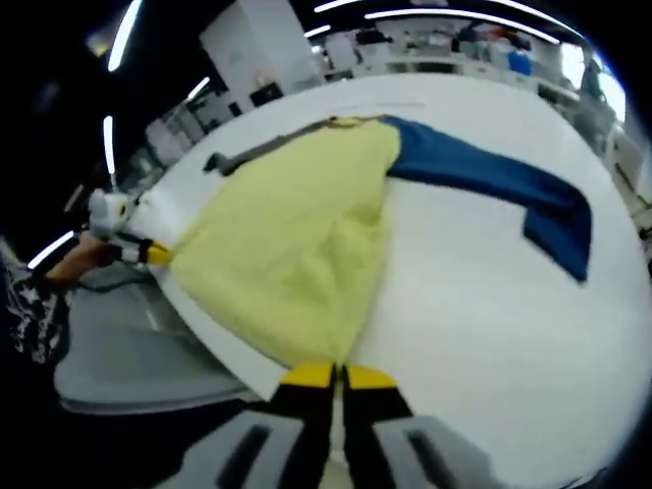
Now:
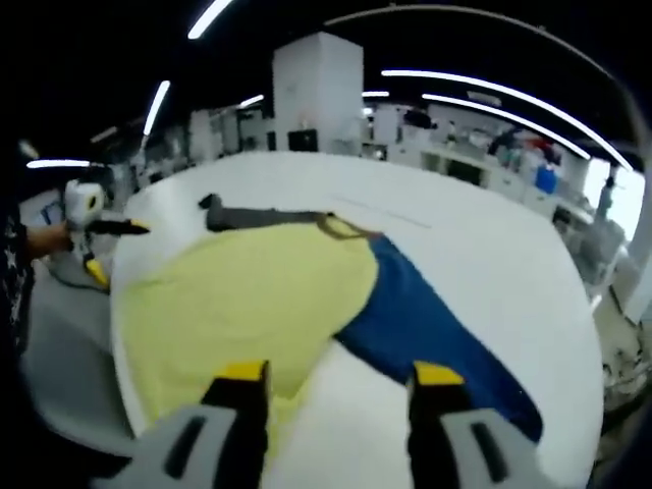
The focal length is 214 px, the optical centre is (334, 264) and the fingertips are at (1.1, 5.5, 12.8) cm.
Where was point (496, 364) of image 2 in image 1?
[529, 168]
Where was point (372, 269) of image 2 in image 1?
[392, 132]
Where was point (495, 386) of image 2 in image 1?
[537, 181]
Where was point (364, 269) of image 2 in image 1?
[384, 134]
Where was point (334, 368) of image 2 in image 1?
[400, 193]
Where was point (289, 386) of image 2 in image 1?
[370, 217]
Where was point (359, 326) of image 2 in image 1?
[404, 163]
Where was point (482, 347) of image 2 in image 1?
[511, 160]
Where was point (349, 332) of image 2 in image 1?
[398, 168]
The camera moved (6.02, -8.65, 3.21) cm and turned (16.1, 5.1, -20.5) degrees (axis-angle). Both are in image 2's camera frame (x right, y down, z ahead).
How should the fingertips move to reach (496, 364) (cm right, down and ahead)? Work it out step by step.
In image 1: (529, 168)
Lens distortion: too large to triangulate
Estimated depth ≈ 15.5 cm
Right of the camera ≈ 16.7 cm
Down from the camera ≈ 10.2 cm
From the fingertips = (right, down, depth) - fingertips = (16.7, 10.2, 15.5) - (1.1, 5.5, 12.8) = (15.6, 4.7, 2.7) cm
Between the fingers? no
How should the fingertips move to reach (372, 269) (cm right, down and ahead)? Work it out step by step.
In image 1: (392, 132)
Lens distortion: too large to triangulate
Estimated depth ≈ 28.2 cm
Right of the camera = (x - centre x) · depth / focal length = (372 - 334) · 28.2 / 214 = 5.0 cm
Down from the camera = (y - centre y) · depth / focal length = (269 - 264) · 28.2 / 214 = 0.7 cm
From the fingertips = (right, down, depth) - fingertips = (5.0, 0.7, 28.2) - (1.1, 5.5, 12.8) = (3.9, -4.8, 15.4) cm
Between the fingers? no
